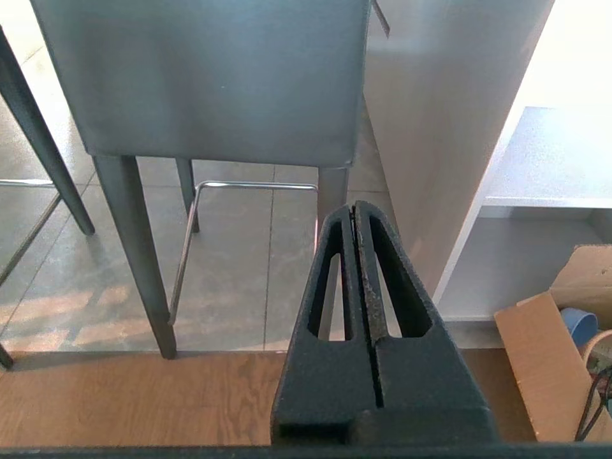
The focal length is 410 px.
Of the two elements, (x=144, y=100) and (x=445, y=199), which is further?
(x=445, y=199)

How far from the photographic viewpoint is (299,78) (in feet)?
1.617

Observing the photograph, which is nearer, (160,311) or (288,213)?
(160,311)

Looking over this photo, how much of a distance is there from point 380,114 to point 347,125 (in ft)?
2.949

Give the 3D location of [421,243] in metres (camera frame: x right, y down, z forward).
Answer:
(0.263, 0.032, 0.918)

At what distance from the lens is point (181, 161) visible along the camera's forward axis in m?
1.046

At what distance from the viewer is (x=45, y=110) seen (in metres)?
1.677

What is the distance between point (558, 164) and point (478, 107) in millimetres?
223

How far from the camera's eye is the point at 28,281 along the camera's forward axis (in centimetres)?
107.3

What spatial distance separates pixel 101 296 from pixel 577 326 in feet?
3.574

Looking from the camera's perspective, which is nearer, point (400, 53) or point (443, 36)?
point (443, 36)

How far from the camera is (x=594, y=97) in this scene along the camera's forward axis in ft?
2.827

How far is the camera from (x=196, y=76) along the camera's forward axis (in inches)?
19.52

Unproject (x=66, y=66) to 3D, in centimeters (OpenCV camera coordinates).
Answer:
(-28.3, -19.3, 49.4)

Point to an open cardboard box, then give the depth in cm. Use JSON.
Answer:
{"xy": [546, 366], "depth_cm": 72.7}

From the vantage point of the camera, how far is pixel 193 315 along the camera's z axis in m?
1.017

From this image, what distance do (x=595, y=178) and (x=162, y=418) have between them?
0.947 meters

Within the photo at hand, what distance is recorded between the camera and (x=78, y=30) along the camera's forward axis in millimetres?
464
